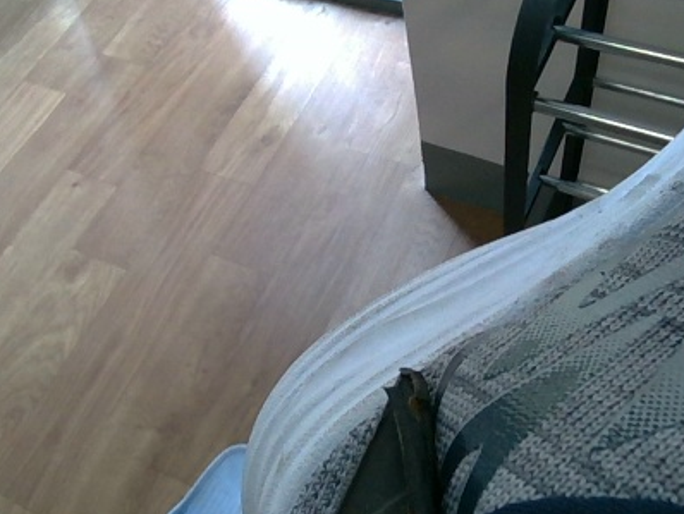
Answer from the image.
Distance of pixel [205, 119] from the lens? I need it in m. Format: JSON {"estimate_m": 1.098}
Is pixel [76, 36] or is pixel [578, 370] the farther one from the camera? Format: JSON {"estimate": "pixel [76, 36]"}
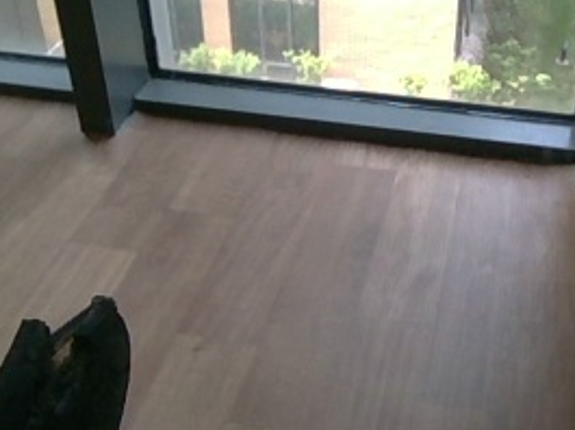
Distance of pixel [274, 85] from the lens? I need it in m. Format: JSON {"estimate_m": 1.458}
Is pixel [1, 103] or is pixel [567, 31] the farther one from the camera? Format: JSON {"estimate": "pixel [1, 103]"}
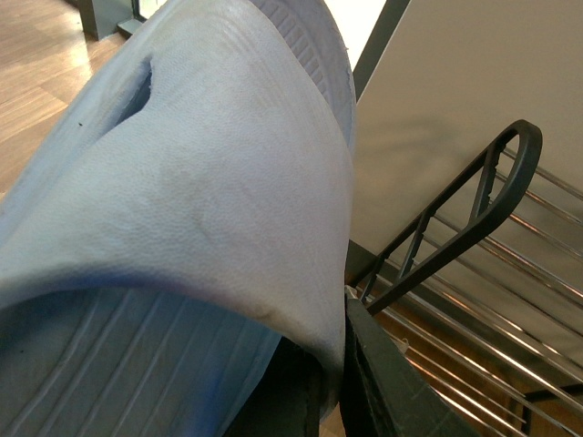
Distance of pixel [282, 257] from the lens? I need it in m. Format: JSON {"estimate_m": 0.065}
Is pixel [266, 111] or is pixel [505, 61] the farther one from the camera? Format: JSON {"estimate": "pixel [505, 61]"}
